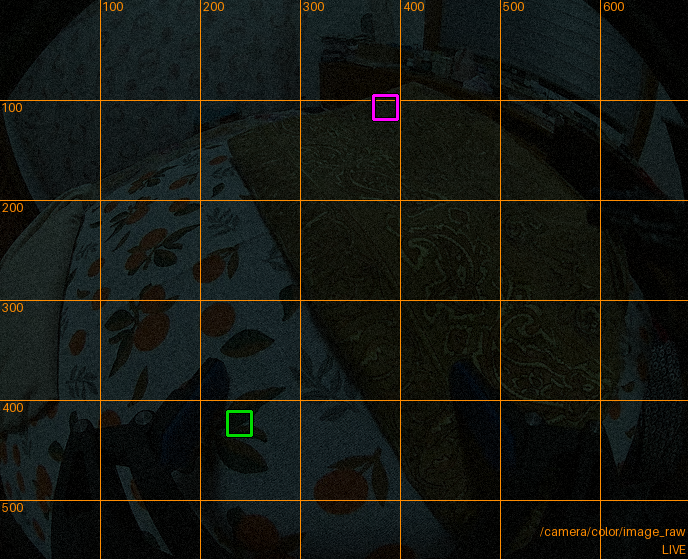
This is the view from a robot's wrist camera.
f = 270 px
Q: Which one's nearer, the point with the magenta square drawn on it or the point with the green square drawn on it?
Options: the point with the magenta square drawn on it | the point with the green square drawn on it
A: the point with the green square drawn on it
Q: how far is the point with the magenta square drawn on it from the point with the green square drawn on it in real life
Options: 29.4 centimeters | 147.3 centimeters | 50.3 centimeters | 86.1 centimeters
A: 29.4 centimeters
